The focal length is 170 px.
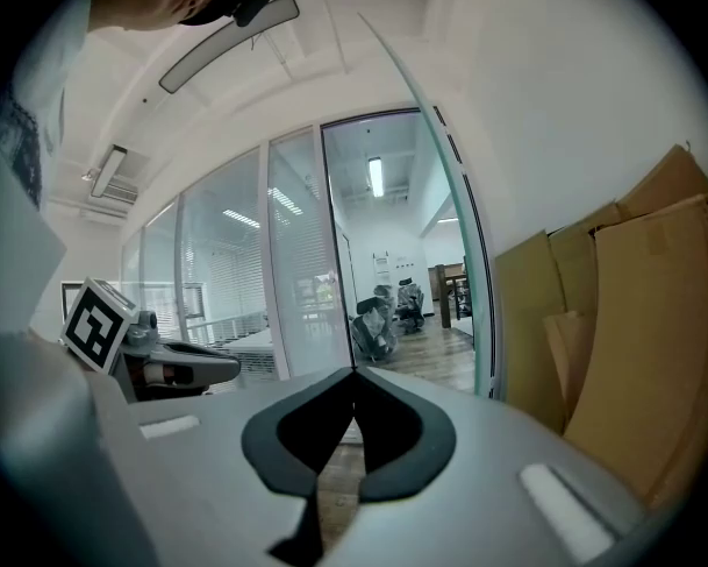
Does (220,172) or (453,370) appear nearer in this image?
(220,172)

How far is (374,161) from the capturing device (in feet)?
7.24

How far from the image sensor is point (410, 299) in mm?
3115

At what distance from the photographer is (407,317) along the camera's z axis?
10.156 feet

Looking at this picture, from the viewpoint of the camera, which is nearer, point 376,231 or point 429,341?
point 429,341

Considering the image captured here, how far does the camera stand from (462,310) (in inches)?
125.45

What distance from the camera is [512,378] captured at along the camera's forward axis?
529 mm

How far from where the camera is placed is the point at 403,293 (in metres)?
3.25

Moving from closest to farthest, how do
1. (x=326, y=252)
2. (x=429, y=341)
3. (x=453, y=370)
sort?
1. (x=326, y=252)
2. (x=453, y=370)
3. (x=429, y=341)

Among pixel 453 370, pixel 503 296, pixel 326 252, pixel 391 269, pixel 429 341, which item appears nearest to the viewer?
pixel 503 296

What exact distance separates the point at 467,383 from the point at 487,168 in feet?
5.53

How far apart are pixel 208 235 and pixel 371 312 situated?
1.74 meters

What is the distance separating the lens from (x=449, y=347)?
2.14 meters

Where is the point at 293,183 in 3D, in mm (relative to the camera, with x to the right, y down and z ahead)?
(-390, -639, 1005)

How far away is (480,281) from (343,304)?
77.9 cm

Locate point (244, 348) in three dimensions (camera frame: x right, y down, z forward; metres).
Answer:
(-0.766, 0.455, 1.079)

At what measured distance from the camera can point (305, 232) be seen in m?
0.99

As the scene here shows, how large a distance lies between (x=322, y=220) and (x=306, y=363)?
0.86m

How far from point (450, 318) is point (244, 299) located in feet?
10.92

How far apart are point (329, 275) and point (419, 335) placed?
247.0 cm

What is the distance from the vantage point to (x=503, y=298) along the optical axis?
2.127ft

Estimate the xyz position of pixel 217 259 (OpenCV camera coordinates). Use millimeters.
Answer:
(-1007, -179, 1111)

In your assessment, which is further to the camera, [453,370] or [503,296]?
[453,370]
